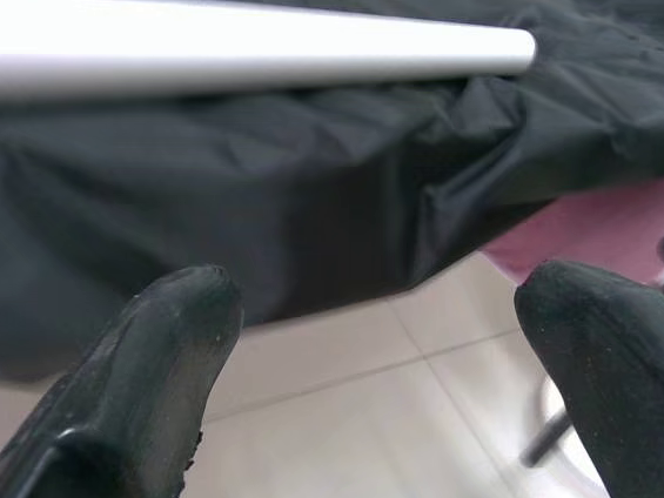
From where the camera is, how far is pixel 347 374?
0.859m

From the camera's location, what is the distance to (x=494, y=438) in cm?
83.5

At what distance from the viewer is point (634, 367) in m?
0.066

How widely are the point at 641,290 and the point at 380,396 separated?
32.58 inches

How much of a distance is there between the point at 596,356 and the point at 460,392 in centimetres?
84.6

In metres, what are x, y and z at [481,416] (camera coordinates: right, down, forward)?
(0.269, 0.303, 0.848)

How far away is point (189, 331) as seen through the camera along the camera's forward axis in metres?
0.076

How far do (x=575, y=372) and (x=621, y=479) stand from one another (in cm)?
1.9

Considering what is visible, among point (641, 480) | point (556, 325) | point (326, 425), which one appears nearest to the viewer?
point (641, 480)

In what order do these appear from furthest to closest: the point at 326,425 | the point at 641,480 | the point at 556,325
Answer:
the point at 326,425 → the point at 556,325 → the point at 641,480

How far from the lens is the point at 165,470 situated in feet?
0.226

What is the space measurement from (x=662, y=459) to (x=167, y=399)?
6.8 cm

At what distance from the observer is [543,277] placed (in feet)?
0.278

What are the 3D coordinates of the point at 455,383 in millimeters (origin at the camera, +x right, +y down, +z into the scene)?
(227, 247, 867)

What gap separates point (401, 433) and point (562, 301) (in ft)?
2.670

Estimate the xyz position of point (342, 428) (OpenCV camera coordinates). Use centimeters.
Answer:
(1.8, 31.3, 82.7)

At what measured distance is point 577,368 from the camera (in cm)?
8.0

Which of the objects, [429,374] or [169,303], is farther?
[429,374]

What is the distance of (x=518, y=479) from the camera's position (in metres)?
0.801

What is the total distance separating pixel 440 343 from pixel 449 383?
0.074 metres

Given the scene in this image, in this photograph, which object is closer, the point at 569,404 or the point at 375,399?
the point at 569,404

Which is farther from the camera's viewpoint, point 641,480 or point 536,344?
point 536,344

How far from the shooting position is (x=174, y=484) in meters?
0.072
